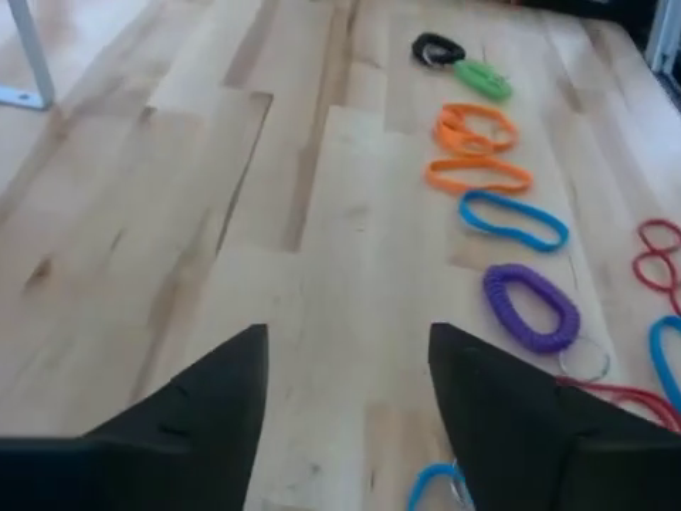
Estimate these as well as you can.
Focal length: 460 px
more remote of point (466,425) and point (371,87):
Point (371,87)
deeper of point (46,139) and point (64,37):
Point (64,37)
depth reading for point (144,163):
0.287 m
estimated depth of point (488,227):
0.295 m
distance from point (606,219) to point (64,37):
0.444 m
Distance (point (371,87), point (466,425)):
0.345 m
